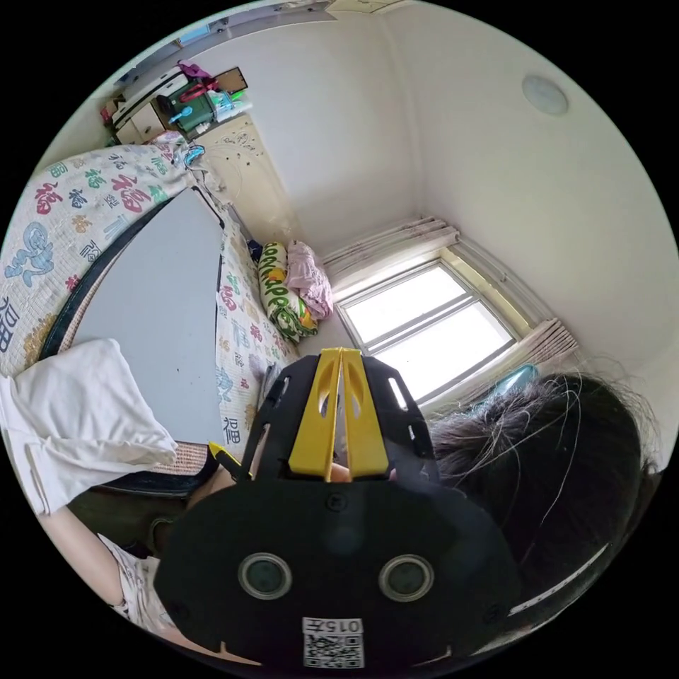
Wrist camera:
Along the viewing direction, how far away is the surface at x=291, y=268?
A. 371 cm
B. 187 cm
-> B. 187 cm
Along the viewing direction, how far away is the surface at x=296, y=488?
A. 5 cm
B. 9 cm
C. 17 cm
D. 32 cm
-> A. 5 cm
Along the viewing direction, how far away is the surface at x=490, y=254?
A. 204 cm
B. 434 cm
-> A. 204 cm
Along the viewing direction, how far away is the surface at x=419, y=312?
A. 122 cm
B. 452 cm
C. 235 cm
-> C. 235 cm
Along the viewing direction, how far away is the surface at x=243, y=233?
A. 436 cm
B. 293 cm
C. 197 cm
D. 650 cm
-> C. 197 cm
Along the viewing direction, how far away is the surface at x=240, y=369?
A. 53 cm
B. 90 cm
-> B. 90 cm
